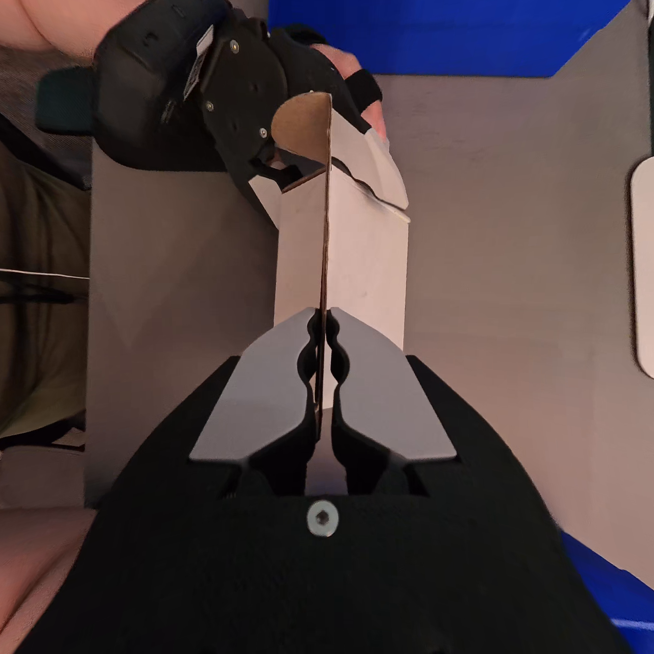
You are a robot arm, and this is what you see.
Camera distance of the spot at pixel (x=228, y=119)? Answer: About 7.4 in.
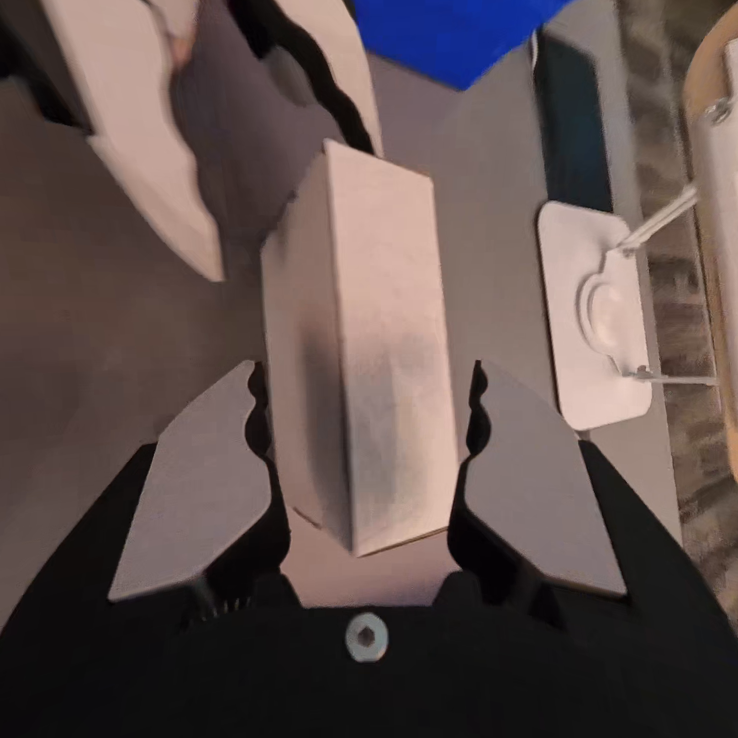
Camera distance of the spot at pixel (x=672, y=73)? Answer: About 90.3 in.
